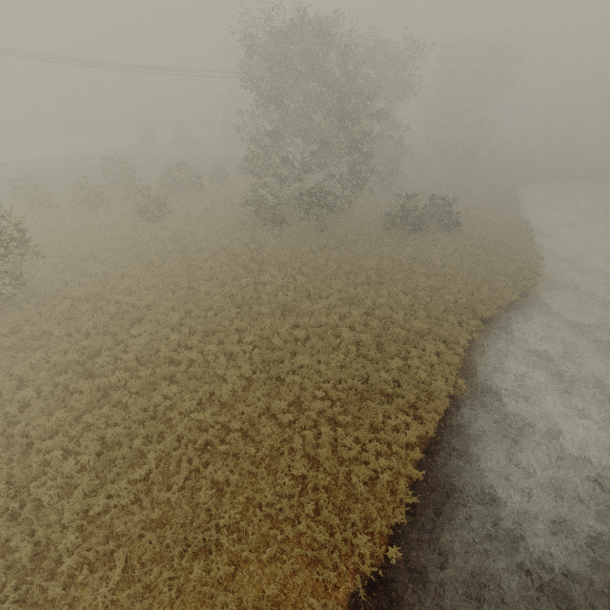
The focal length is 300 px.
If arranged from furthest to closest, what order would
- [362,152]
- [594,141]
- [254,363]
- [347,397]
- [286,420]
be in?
1. [594,141]
2. [362,152]
3. [254,363]
4. [347,397]
5. [286,420]

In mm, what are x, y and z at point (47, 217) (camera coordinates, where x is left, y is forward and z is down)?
(21555, 25500, -7291)

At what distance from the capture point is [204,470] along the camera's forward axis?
10617 millimetres

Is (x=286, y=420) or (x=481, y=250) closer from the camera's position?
(x=286, y=420)

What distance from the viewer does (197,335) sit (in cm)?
1548

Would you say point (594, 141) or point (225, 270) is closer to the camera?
point (225, 270)

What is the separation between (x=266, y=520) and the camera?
9836 mm

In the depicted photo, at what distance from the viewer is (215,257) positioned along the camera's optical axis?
73.8ft

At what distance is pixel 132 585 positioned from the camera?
8.42 meters

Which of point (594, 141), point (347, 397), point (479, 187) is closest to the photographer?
point (347, 397)

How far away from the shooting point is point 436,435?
1263 cm

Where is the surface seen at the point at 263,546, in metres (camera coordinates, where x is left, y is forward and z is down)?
(1.26, 9.30, 7.36)

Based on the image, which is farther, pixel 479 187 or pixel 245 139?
pixel 479 187

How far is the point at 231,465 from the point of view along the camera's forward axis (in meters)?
10.8

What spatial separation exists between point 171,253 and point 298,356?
13.7m

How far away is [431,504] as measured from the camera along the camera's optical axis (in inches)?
416

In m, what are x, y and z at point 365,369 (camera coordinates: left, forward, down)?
(-2.87, 14.48, 3.06)

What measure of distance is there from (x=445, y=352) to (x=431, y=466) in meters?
6.36

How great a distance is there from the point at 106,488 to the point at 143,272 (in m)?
13.6
